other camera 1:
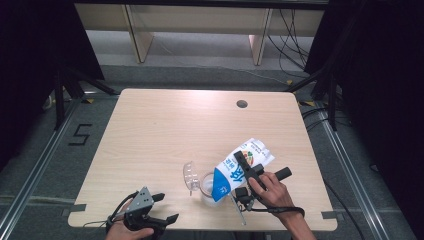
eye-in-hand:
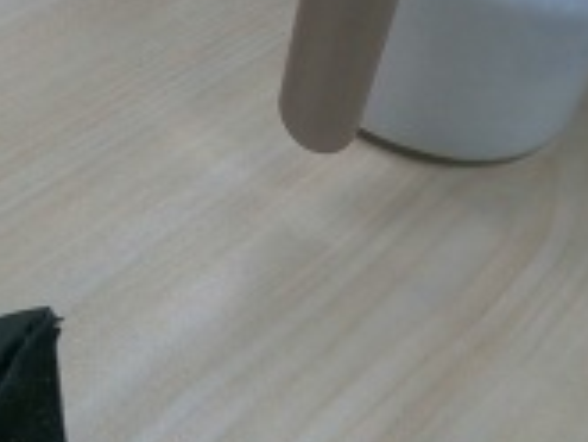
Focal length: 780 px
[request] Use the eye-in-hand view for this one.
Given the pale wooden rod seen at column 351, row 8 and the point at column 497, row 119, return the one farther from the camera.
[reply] the point at column 497, row 119
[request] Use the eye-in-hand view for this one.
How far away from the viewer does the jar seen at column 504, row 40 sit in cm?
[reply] 16.7 cm
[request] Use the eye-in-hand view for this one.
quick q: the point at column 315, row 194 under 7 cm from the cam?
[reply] no
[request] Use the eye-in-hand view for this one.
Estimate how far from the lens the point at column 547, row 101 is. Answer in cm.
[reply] 18.6 cm
